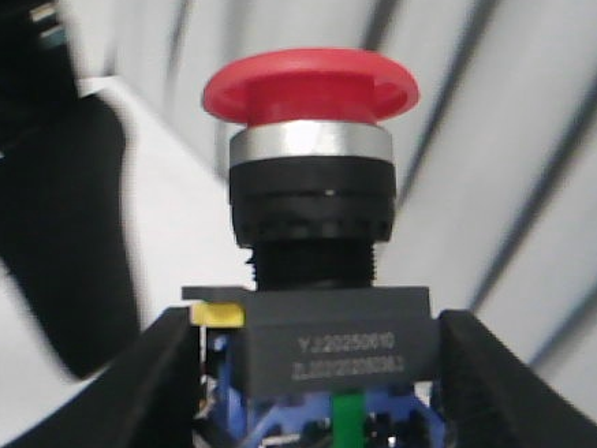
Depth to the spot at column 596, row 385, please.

Approximately 54.2 centimeters.

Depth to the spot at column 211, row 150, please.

Approximately 87.2 centimeters.

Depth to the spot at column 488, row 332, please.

Approximately 11.4 centimeters.

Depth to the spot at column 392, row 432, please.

Approximately 7.7 centimeters.

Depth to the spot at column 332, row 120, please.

Approximately 11.9 centimeters.

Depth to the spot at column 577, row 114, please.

Approximately 50.6 centimeters.

